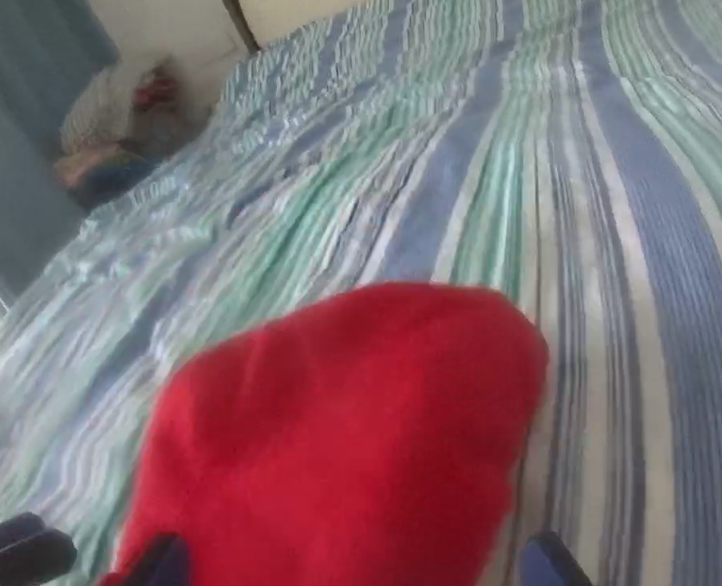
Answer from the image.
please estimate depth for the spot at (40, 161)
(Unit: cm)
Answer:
161.0
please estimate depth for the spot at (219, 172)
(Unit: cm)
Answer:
96.4
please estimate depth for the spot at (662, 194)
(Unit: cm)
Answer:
31.9
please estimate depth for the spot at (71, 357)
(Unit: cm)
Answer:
54.9
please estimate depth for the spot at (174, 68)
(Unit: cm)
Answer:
196.9
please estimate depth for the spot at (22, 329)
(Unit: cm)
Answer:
79.5
